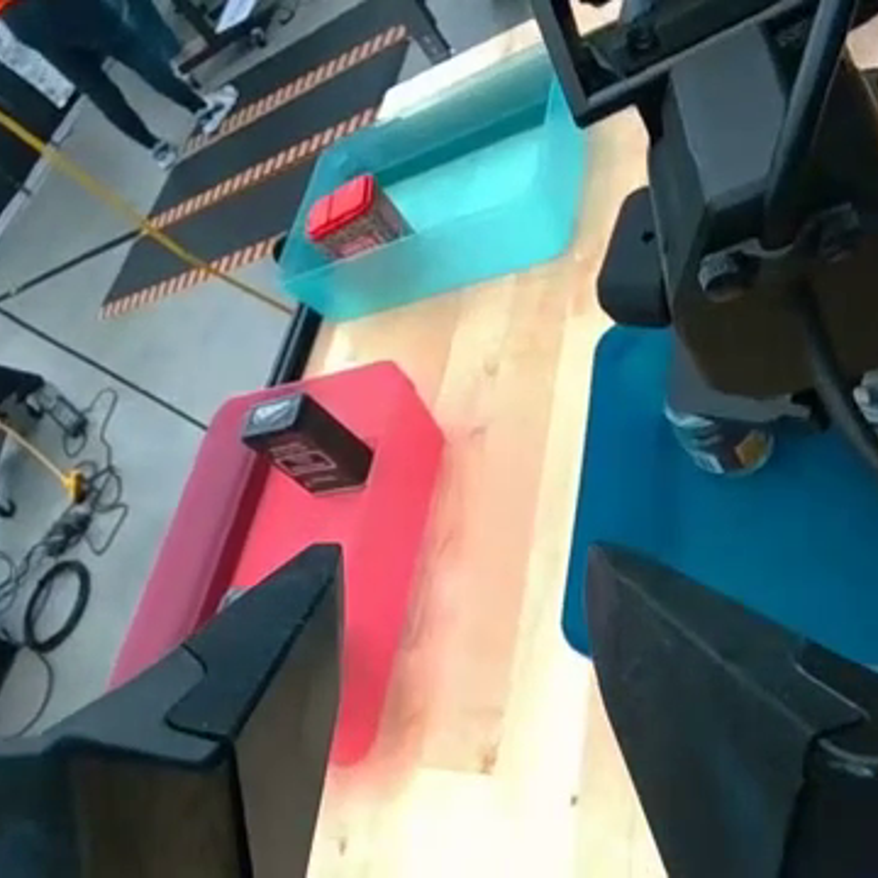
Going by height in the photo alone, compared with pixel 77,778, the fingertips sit higher.
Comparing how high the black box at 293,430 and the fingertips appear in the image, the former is higher.
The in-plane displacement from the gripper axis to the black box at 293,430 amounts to 6.9 cm left and 11.6 cm down.
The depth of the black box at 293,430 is 53.2 cm.
